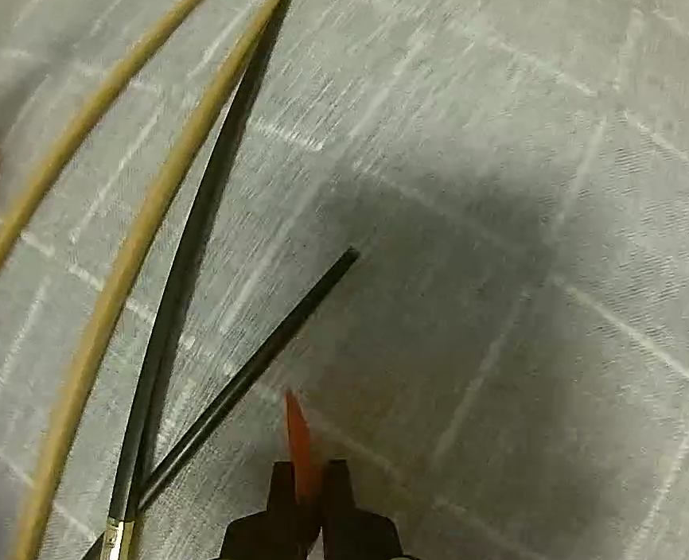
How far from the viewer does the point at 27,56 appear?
182 millimetres

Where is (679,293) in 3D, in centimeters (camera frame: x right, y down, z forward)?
(10.5, 0.0, 12.9)

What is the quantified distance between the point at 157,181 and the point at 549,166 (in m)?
0.124

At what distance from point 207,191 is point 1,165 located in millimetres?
103

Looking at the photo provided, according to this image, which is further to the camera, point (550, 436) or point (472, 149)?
point (472, 149)

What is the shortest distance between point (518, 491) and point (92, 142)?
184mm

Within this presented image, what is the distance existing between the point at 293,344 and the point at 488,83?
107mm

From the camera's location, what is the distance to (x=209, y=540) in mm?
121

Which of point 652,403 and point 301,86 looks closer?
point 652,403

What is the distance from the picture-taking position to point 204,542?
12.1cm

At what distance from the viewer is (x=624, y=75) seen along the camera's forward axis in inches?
5.90

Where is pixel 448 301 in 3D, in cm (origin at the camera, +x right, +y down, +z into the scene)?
(2.9, 0.5, 13.4)

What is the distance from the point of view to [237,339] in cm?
13.6

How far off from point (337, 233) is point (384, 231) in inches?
0.53

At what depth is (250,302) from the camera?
13.9 centimetres

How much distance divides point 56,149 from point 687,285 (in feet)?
0.739

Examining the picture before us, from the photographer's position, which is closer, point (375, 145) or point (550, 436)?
point (550, 436)

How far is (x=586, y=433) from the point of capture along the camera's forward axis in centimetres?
12.1

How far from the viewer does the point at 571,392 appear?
0.409 ft

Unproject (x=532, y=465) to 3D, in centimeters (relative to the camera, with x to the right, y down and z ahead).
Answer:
(5.2, 4.9, 12.0)

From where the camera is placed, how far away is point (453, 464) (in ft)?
0.401
